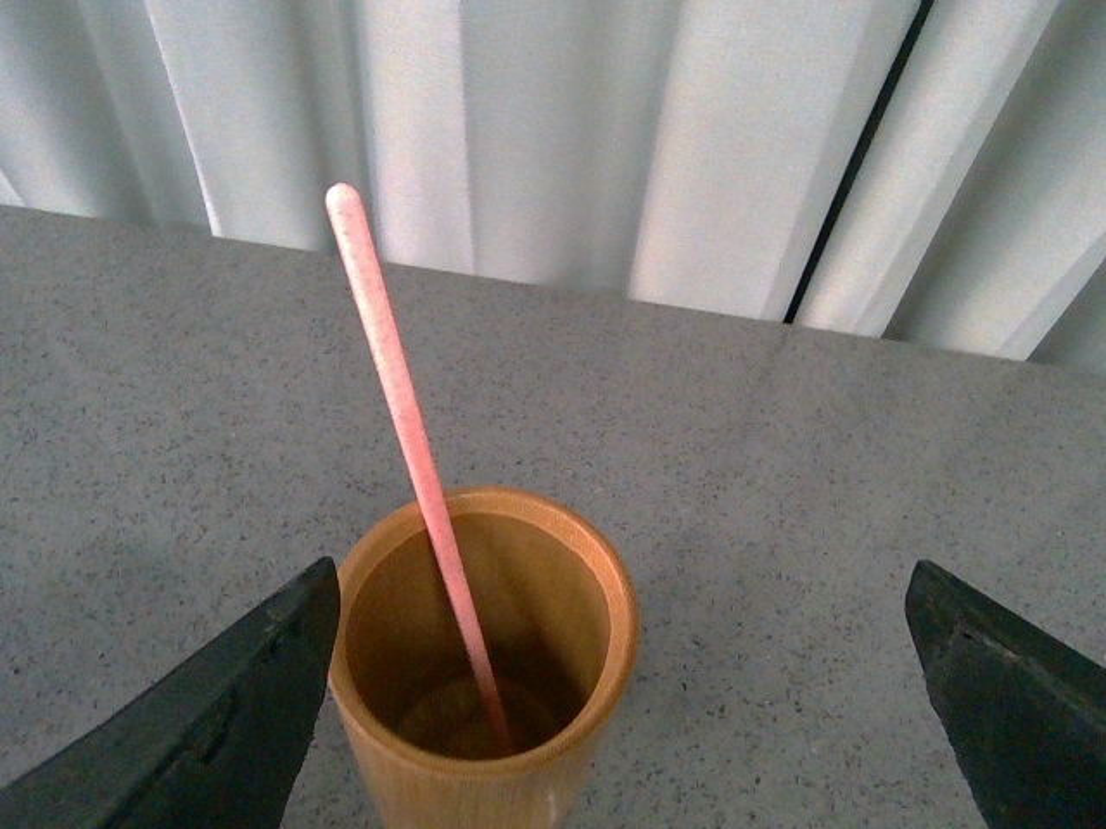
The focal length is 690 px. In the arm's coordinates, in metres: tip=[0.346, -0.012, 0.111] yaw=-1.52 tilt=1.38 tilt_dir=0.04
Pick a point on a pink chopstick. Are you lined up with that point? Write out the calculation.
Pink chopstick: at (343, 202)
Going straight down, the gripper lands at: (562, 782)
Error right in the picture ≈ -0.058 m
Error up in the picture ≈ 0.089 m
Picture right, in the arm's axes = (cos(yaw), sin(yaw)) = (cos(-1.52), sin(-1.52)) = (0.051, -0.999)
Picture up, in the arm's axes = (-sin(yaw), cos(yaw)) = (0.999, 0.051)
Move = error right · picture right + error up · picture up = -0.058 · (0.051, -0.999) + 0.089 · (0.999, 0.051) = (0.086, 0.062) m
New position = tip + move = (0.346, -0.012) + (0.086, 0.062) = (0.432, 0.050) m
Length of the move = √(0.086² + 0.062²) = 0.106 m
Lined up (within 0.02 m)? 0.106 ≥ 0.02, so no
